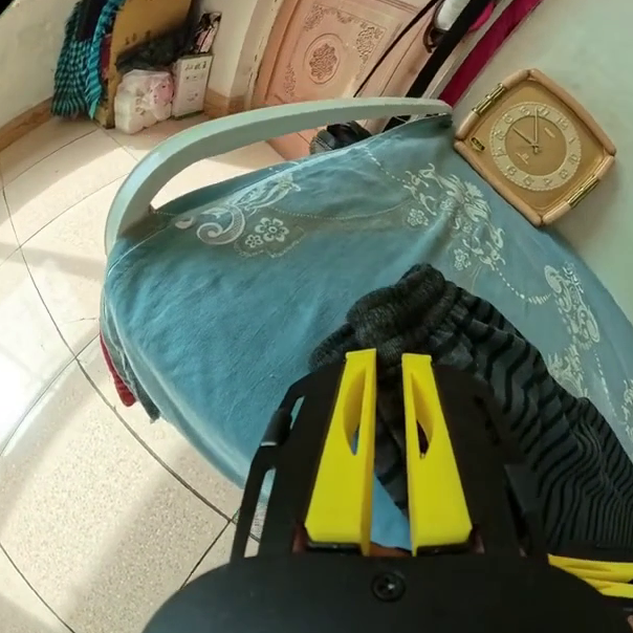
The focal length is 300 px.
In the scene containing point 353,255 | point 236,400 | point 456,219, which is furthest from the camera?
point 456,219

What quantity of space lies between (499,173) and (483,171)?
7.7 centimetres

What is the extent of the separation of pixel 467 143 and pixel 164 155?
1.162 m

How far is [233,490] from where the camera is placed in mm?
1004

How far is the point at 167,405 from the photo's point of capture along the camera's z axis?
0.436 m

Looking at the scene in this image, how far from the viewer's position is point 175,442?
104.6cm

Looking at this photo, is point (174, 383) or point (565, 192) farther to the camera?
point (565, 192)

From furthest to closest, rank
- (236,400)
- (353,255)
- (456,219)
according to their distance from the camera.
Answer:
(456,219) → (353,255) → (236,400)

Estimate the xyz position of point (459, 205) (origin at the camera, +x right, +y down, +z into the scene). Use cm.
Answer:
(42.5, -36.1, 82.4)

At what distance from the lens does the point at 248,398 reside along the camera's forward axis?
14.63 inches

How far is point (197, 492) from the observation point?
3.185 ft

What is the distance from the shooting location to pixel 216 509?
37.54 inches

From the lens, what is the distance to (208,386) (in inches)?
14.56

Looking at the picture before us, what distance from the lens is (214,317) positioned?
409 mm

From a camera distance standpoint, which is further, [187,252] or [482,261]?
[482,261]

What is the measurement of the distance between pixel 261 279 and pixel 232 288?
49 millimetres

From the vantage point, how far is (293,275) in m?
0.491

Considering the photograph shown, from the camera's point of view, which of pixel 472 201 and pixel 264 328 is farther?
pixel 472 201

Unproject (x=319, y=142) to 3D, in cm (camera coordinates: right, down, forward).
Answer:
(-2.4, -84.0, 132.5)

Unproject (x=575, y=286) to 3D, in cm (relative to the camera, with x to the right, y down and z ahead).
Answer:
(101.3, -16.6, 87.9)

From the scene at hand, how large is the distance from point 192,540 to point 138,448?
401 mm

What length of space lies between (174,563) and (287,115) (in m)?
1.372

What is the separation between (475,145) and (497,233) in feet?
1.614
